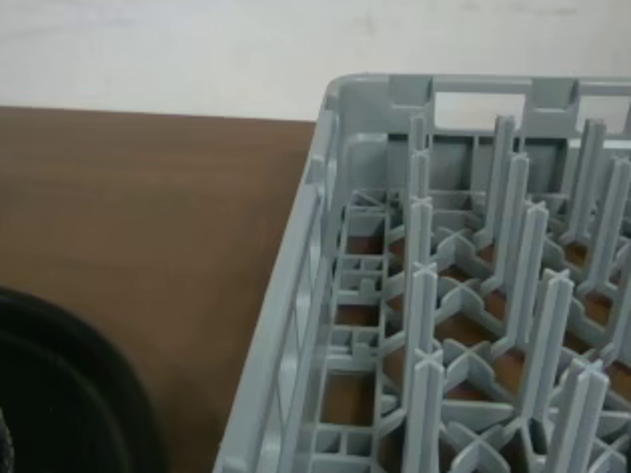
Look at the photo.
How far off is the spot at (327, 393) from the spot at (167, 323)? Report lengths in cm. Digits only.
11.3
For my depth test, please say which of the spot at (505, 437) and the spot at (327, 393) is the farther object.
spot at (327, 393)
Find out if the spot at (175, 89) is farther than 120 centimetres from the camera
Reply YES or NO.
NO
between the spot at (529, 21) and the spot at (31, 441) which is further from camera
spot at (529, 21)
Report the depth value at the spot at (471, 49). Report lengths in cm. Digits only.
57.7
Is the spot at (167, 323) less than 20 centimetres from the camera? Reply YES or NO.
NO
Give me the direct distance from the spot at (529, 21) to the spot at (31, 441). Report lengths in cm. Digits only.
49.4
How far is the spot at (175, 89) to the spot at (471, 49)? Report lengths in cm. Digits only.
29.3
